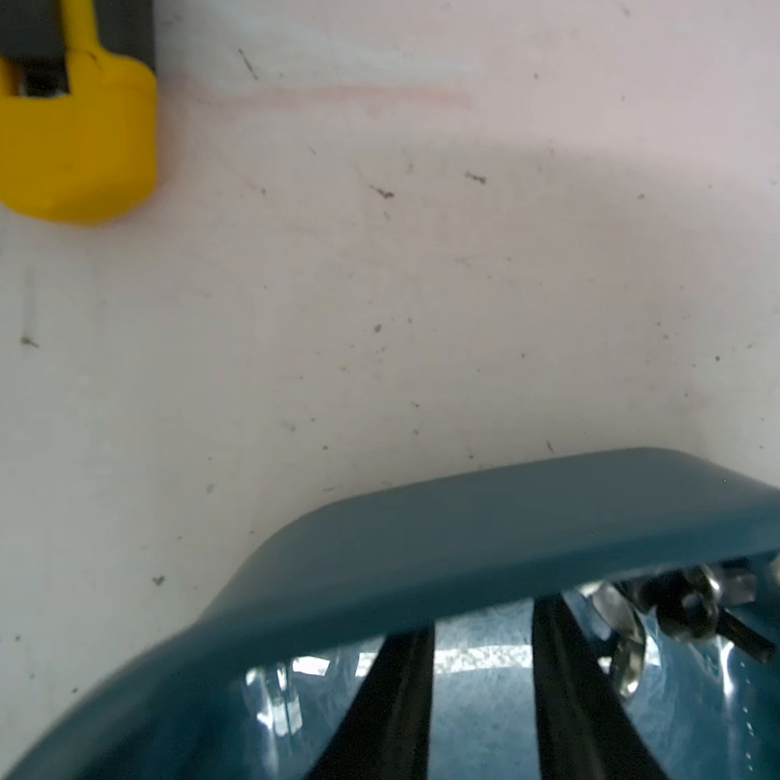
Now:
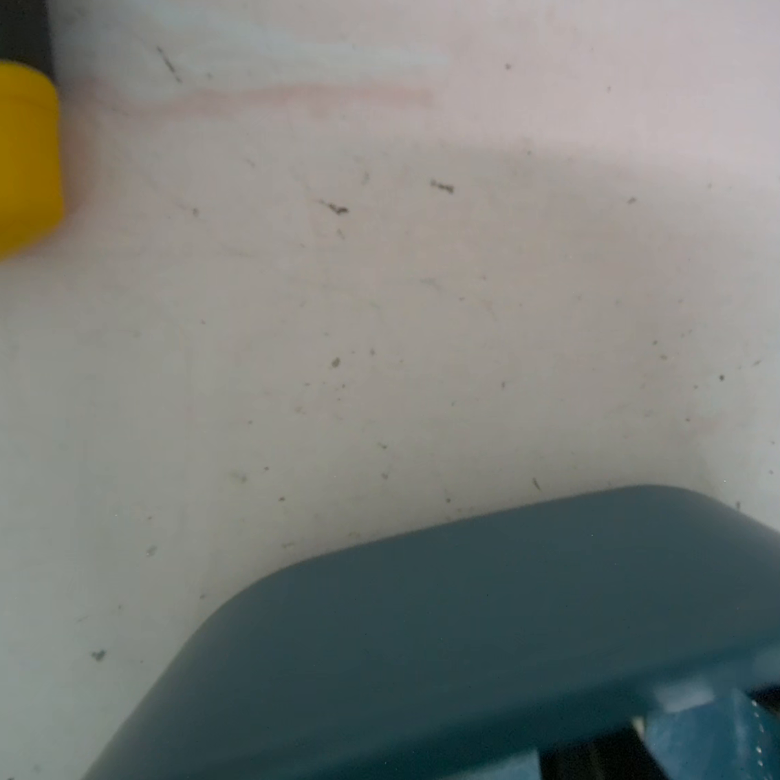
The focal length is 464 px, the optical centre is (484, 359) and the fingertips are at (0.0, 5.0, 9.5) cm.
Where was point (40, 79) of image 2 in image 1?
[147, 72]
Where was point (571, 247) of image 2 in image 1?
[586, 235]
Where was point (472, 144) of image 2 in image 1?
[502, 142]
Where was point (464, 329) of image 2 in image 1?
[490, 303]
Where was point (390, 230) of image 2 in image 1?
[429, 214]
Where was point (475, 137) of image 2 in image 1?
[505, 136]
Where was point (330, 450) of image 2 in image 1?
[369, 406]
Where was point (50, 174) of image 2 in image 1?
[150, 152]
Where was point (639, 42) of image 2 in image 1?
[650, 58]
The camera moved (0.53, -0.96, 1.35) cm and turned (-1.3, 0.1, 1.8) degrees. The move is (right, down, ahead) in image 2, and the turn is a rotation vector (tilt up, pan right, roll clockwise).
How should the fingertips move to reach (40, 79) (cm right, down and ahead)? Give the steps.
Match in image 1: (147, 72)
Lens distortion: small
Corrected for the turn = (147, 72) rotated by (1.3, -0.1, -1.8) degrees = (132, 68)
Shift in x = 132 - 40 = 92 px
Pixels from centre = 132 - 484 = -352 px
Depth = (focal length * move right - pixels from centre * move ahead) / shift = (464 * 0.53 - (-352) * 1.35) / 92 = (245.92 - (-475.2)) / 92 = 721.12 / 92 = 7.8 cm
Right of the camera ≈ -7.6 cm
Down from the camera ≈ -4.5 cm
From the fingertips = (right, down, depth) - fingertips = (-7.6, -4.5, 7.8) - (0.0, 5.0, 9.5) = (-7.6, -9.5, -1.7) cm
Between the fingers? no
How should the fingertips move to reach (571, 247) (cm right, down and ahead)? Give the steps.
Match in image 1: (586, 235)
Lens distortion: small
Corrected for the turn = (586, 235) rotated by (1.3, -0.1, -1.8) degrees = (582, 221)
Shift in y = 221 - 247 = -26 px
Pixels from centre = 221 - 359 = -138 px
Depth = (focal length * move down - pixels from centre * move ahead) / shift = (464 * (-0.96) - (-138) * 1.35) / (-26) = (-445.44 - (-186.3)) / (-26) = -259.14 / (-26) = 10.0 cm
Right of the camera = (x - centre x) * depth / focal length = (571 - 484) * 10.0 / 464 = 1.9 cm
Down from the camera = (y - centre y) * depth / focal length = (247 - 359) * 10.0 / 464 = -2.4 cm
From the fingertips = (right, down, depth) - fingertips = (1.9, -2.4, 10.0) - (0.0, 5.0, 9.5) = (1.9, -7.4, 0.5) cm
Between the fingers? no
